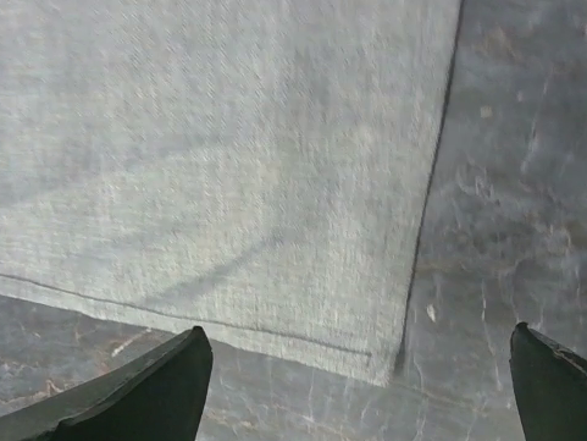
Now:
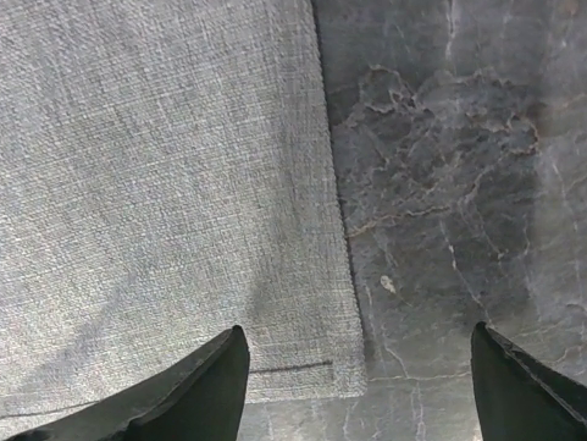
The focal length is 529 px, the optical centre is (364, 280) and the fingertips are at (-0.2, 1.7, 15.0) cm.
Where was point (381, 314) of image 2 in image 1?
[419, 333]
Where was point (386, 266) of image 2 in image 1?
[434, 299]
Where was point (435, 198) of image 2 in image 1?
[484, 263]
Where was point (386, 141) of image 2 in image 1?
[462, 211]
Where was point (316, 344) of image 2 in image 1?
[366, 337]
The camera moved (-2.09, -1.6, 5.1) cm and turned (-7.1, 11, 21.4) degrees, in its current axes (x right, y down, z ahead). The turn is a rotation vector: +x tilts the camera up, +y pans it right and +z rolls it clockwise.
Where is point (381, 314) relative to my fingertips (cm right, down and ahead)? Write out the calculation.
Match in image 1: (419, 333)
Lens distortion: small
Corrected for the turn = (419, 333) rotated by (7.1, -11, -21.4) degrees = (323, 264)
Parallax in x = 323 - 381 = -58 px
Pixels from centre = 323 - 364 = -41 px
Depth = (focal length * move right - pixels from centre * move ahead) / parallax = (529 * (-2.09) - (-41) * 5.1) / (-58) = (-1105.61 - (-209.1)) / (-58) = -896.51 / (-58) = 15.5 cm
Right of the camera = (x - centre x) * depth / focal length = (381 - 364) * 15.5 / 529 = 0.5 cm
Down from the camera = (y - centre y) * depth / focal length = (314 - 280) * 15.5 / 529 = 1.0 cm
From the fingertips = (right, down, depth) - fingertips = (0.5, 1.0, 15.5) - (-0.2, 1.7, 15.0) = (0.7, -0.7, 0.5) cm
Would closing now pinch that exact spot? maybe
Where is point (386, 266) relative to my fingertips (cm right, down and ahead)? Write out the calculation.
Match in image 1: (434, 299)
Lens distortion: small
Corrected for the turn = (434, 299) rotated by (7.1, -11, -21.4) degrees = (324, 227)
Parallax in x = 324 - 386 = -62 px
Pixels from centre = 324 - 364 = -40 px
Depth = (focal length * move right - pixels from centre * move ahead) / parallax = (529 * (-2.09) - (-40) * 5.1) / (-62) = (-1105.61 - (-204)) / (-62) = -901.61 / (-62) = 14.5 cm
Right of the camera = (x - centre x) * depth / focal length = (386 - 364) * 14.5 / 529 = 0.6 cm
Down from the camera = (y - centre y) * depth / focal length = (266 - 280) * 14.5 / 529 = -0.4 cm
From the fingertips = (right, down, depth) - fingertips = (0.6, -0.4, 14.5) - (-0.2, 1.7, 15.0) = (0.8, -2.1, -0.5) cm
Would closing now pinch that exact spot? maybe
